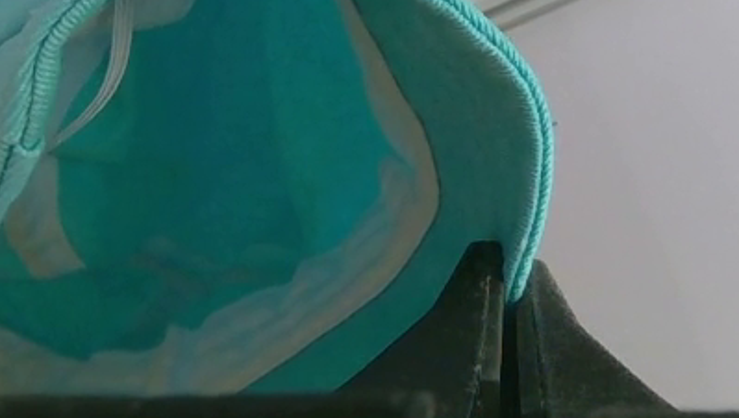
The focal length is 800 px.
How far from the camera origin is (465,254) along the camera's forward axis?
13.8cm

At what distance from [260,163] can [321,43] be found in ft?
0.11

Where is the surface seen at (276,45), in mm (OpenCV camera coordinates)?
(-18, -33, 166)

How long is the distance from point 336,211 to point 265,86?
1.18 inches

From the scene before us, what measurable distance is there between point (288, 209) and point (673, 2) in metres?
0.65

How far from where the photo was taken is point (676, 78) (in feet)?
2.36

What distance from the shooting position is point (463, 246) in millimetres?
144

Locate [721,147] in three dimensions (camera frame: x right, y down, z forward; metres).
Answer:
(0.331, -0.058, 0.709)

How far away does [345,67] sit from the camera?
160 millimetres

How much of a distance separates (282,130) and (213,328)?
0.04m

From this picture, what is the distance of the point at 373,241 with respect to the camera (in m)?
0.17

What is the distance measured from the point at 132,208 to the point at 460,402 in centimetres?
12.4

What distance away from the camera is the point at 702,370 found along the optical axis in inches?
28.45

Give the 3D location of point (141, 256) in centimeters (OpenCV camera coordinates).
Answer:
(-4.9, 1.0, 18.7)

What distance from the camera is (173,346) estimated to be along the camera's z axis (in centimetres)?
18.1

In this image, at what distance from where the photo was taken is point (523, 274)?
121 millimetres

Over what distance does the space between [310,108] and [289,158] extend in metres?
0.01

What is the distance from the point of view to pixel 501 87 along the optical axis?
119 mm
